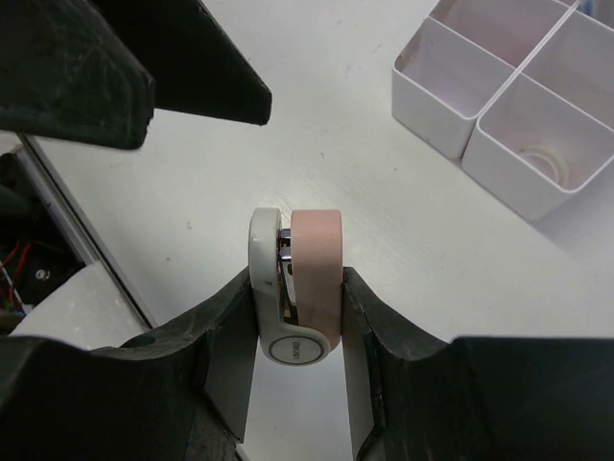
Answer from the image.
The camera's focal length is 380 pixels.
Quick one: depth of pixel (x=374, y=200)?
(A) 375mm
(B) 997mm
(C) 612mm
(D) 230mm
A
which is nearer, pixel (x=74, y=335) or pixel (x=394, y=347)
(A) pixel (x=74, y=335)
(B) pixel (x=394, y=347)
B
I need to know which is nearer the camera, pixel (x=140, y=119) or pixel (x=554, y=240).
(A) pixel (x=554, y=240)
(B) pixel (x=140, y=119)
B
